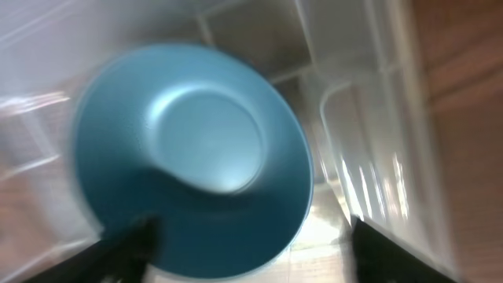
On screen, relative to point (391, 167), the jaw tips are lower.
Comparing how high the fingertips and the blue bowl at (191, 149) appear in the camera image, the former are lower.
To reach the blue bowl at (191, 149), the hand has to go left.
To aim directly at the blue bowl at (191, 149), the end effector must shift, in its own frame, down.
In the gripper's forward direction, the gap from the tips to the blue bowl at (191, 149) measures 0.119 m.
